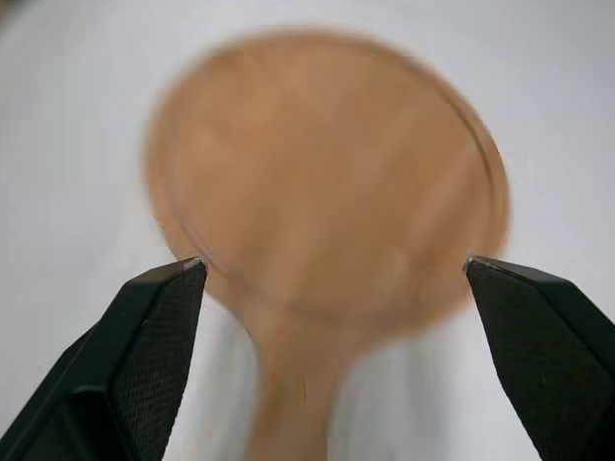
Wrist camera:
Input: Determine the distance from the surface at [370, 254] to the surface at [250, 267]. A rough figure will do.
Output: 6 cm
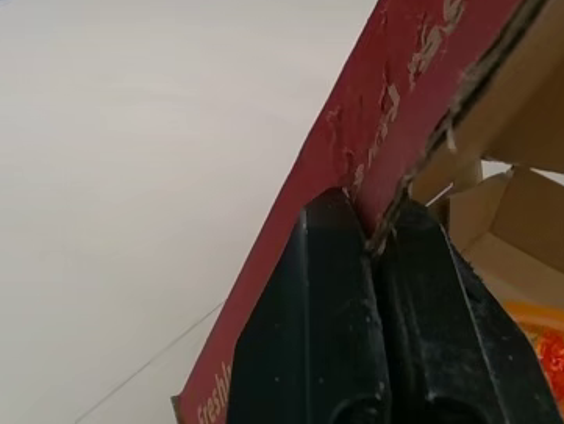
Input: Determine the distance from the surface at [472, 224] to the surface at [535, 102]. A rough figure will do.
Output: 7 cm
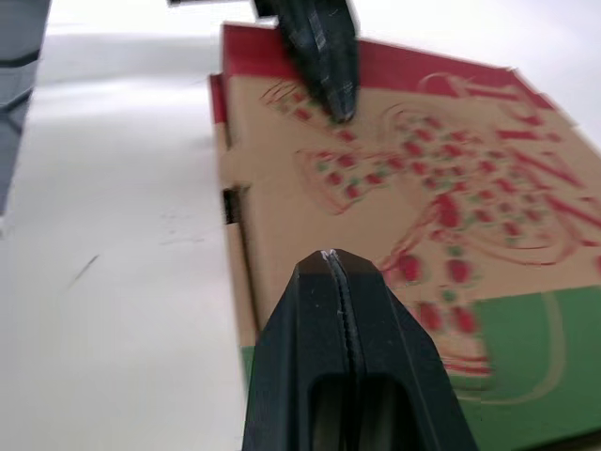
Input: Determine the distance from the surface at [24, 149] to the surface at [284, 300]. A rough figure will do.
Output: 22 cm
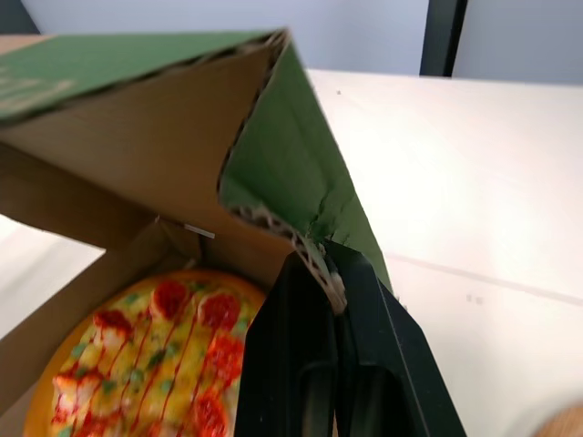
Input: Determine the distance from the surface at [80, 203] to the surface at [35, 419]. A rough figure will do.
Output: 13 cm
